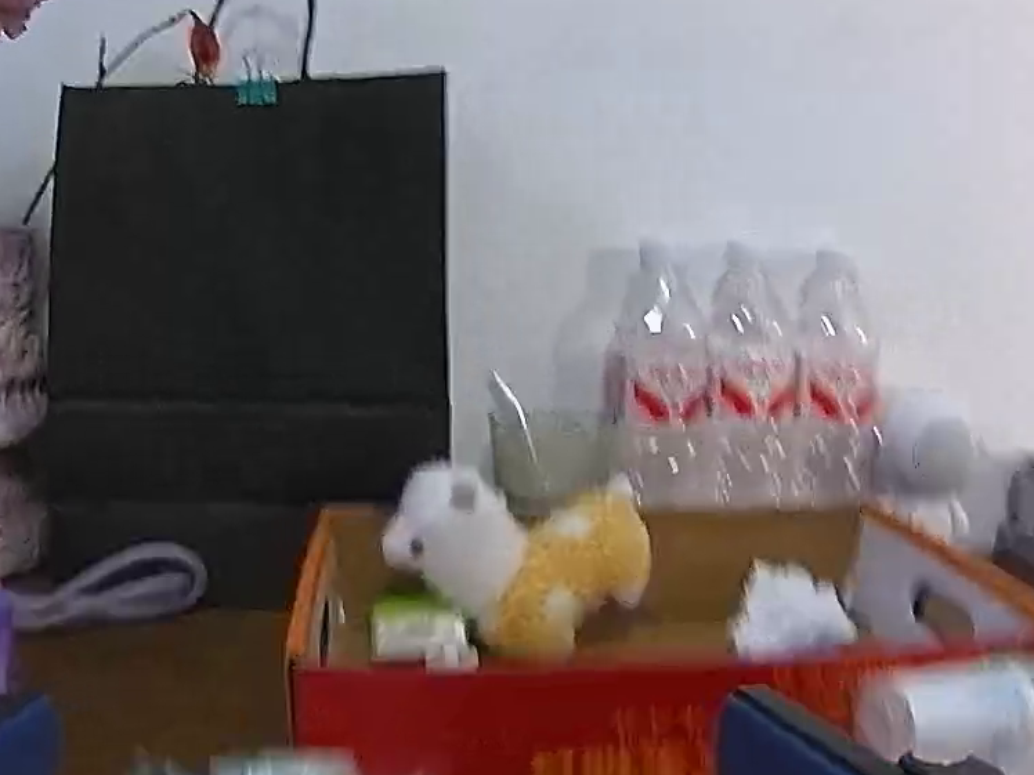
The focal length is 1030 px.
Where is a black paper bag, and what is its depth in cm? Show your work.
Pixel: (250, 335)
Edges: (47, 339), (448, 339)
Size in the image = 448 - 47 = 401 px
Real size ≈ 25.3 cm
Depth = focal length * real size / size in the image = 1030 * 25.3 / 401 = 65.0 cm
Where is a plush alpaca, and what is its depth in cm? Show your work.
Pixel: (532, 568)
Edges: (383, 551), (649, 574)
Size in the image = sqrt((649 - 383)^2 + (574 - 551)^2) = 267 px
Real size ≈ 14.3 cm
Depth = focal length * real size / size in the image = 1030 * 14.3 / 267 = 55.2 cm
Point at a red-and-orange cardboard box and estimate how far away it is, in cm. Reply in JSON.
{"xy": [673, 735], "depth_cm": 37.0}
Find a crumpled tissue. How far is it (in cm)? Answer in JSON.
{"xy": [790, 609], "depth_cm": 53.8}
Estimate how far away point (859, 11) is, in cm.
66.8
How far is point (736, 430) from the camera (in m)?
0.67
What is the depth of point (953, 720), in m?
0.33
